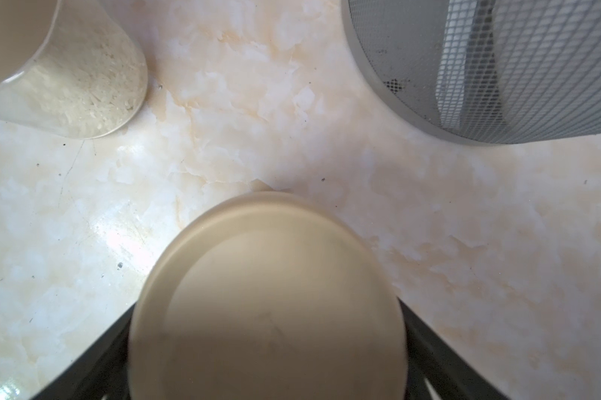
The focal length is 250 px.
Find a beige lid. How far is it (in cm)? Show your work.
Position in the image: (268, 314)
Endpoints: (140, 296), (395, 296)
Size in pixels = 395 - 140 = 255 px
Real size ≈ 7.1 cm
Distance = focal length · real size / size in pixels = 250 · 7.1 / 255 = 7.0 cm
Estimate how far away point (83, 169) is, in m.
0.186
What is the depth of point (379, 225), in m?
0.190
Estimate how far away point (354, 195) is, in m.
0.192
